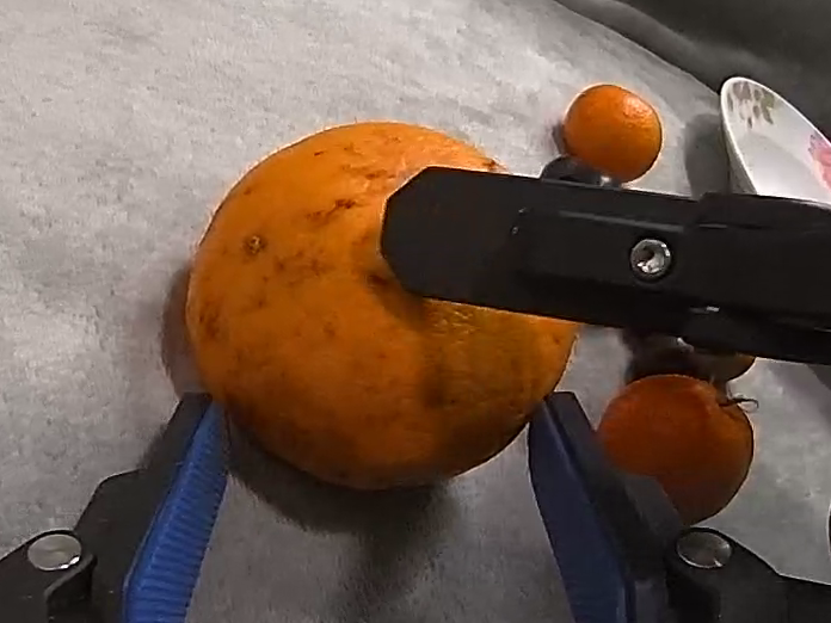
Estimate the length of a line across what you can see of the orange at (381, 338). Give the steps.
Actual size: about 6.5 cm
Edge pixels: (289, 147), (447, 476)
Size in pixels = sqrt((447 - 289)^2 + (476 - 147)^2) = 365 px
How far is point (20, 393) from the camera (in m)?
0.11
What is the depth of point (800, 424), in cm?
23.6
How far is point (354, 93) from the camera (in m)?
0.22
